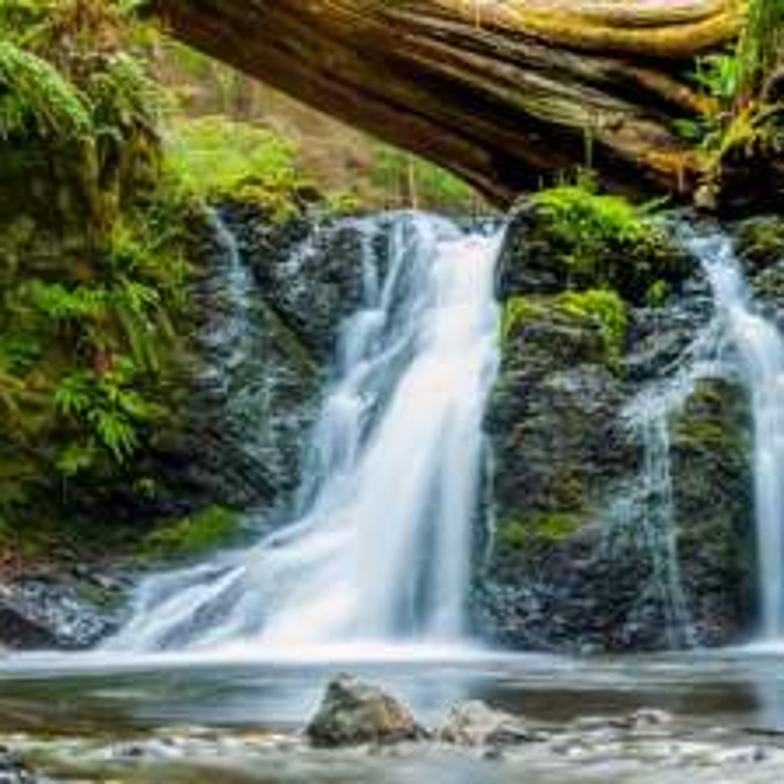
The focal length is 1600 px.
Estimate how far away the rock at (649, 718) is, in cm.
583.4
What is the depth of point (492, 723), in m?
5.414
